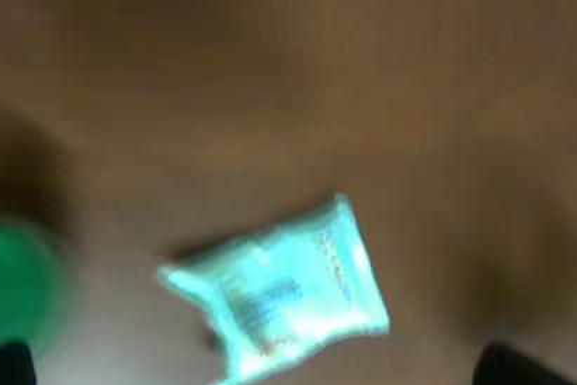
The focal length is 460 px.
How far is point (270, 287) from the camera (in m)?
0.29
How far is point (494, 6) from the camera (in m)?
0.36
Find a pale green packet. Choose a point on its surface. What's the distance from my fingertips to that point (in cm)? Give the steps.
Where the fingertips would meet: pixel (245, 367), depth ≈ 9.5 cm
Pale green packet: pixel (282, 288), depth ≈ 29.4 cm
Forward = object depth - fingertip depth = 29.4 - 9.5 = 19.9 cm
Right of the fingertips ≈ 2.2 cm
Down from the fingertips ≈ 2.0 cm
Distance = √(forward² + right² + down²) = √(19.9² + 2.2² + 2.0²) = 20.1 cm
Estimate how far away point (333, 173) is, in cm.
31.5
